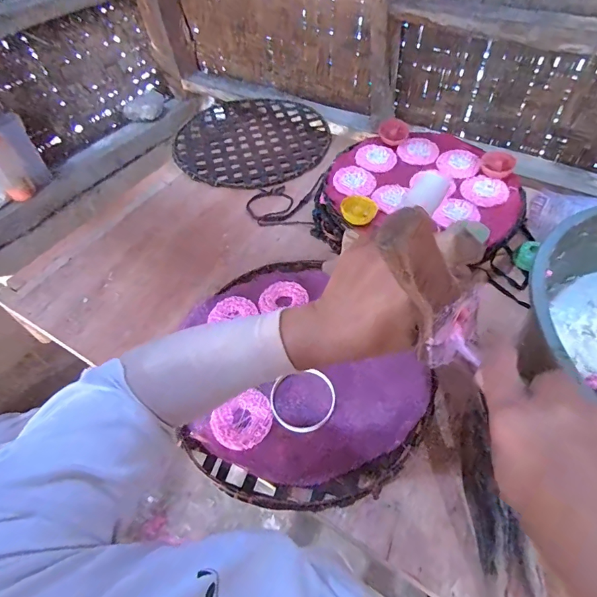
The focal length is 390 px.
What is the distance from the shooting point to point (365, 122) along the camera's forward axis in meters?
1.093

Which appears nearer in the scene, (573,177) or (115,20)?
(573,177)

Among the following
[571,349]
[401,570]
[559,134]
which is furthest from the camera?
[559,134]

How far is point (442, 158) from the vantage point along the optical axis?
0.758 metres

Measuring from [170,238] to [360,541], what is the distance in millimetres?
599

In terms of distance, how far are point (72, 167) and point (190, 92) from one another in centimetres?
50.3

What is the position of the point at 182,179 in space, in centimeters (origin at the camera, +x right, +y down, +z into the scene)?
(-26.3, -27.3, 87.8)

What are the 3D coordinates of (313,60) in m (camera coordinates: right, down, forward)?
(0.044, -0.676, 1.070)

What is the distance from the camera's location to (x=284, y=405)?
21.40 inches

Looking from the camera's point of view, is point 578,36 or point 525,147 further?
point 525,147

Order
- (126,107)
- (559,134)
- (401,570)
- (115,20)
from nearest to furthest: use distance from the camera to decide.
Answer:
(401,570)
(559,134)
(115,20)
(126,107)

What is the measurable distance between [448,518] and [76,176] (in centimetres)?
119.6

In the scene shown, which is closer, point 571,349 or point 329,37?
point 571,349

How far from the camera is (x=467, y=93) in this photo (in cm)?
90.8

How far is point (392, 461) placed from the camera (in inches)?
19.67

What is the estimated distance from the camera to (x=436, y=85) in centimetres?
93.3

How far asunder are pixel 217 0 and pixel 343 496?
130.9 cm

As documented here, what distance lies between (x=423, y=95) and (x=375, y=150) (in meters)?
0.335

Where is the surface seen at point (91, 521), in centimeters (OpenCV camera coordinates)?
(-13.1, 14.1, 25.7)

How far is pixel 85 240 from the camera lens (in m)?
0.766

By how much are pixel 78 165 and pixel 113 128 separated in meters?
0.192

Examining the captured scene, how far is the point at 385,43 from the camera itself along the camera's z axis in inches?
31.92

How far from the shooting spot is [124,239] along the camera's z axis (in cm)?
77.1
